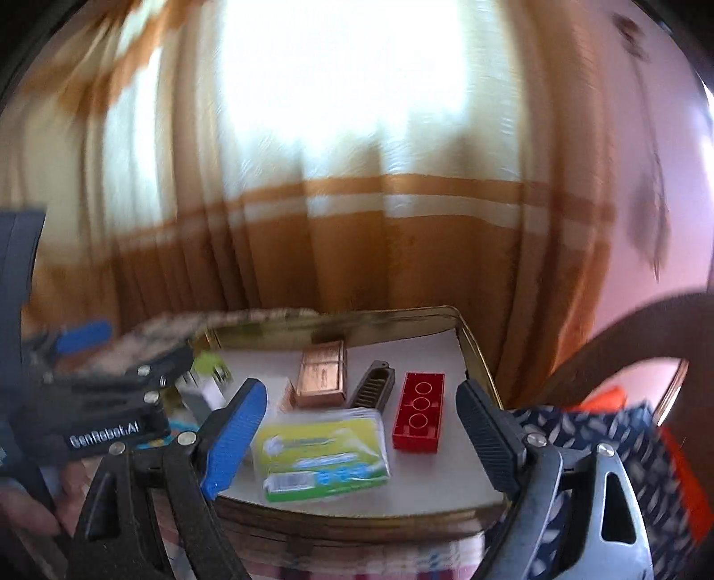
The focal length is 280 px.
For this image, is the camera closer to the point at (306, 337) or not, when compared with the point at (382, 500)?
Answer:
No
Which of the point at (470, 107) and the point at (356, 353) is at the greater distance from the camera?
Answer:
The point at (470, 107) is deeper.
Point to a red brick, then give the depth in millimeters.
Answer:
(419, 413), 183 millimeters
